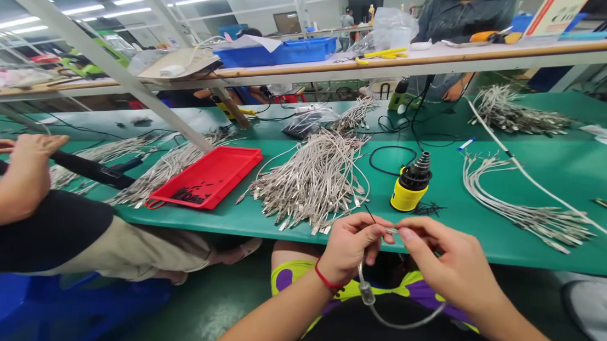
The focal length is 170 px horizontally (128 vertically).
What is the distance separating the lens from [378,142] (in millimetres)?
762

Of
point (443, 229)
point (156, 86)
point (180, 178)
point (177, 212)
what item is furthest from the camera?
point (180, 178)

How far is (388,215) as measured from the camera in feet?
1.63

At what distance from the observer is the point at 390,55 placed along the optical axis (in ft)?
1.27

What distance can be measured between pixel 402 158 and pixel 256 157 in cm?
63.7

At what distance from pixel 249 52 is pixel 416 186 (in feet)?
2.21

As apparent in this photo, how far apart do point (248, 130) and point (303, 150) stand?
610mm

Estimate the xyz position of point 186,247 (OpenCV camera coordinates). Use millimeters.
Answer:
(-527, 469, 967)

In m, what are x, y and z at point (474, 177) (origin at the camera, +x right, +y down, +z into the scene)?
(0.603, 0.033, 0.509)

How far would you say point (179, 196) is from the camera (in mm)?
793

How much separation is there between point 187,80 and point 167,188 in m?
0.54

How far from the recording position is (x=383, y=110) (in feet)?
3.34

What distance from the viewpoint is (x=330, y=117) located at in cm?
95.2

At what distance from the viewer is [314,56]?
48.0 centimetres

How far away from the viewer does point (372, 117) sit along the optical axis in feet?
3.17

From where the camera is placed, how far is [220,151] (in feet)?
2.96

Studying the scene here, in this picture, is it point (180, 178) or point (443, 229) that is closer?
point (443, 229)

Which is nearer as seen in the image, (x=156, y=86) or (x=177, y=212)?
(x=156, y=86)

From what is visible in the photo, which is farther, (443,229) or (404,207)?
(404,207)

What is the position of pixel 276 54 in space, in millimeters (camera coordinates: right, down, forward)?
(-76, -449, 491)

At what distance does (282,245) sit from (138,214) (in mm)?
595

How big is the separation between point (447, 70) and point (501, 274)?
108.6 cm

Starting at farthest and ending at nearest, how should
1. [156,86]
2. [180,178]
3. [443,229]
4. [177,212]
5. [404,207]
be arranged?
[180,178]
[177,212]
[156,86]
[404,207]
[443,229]
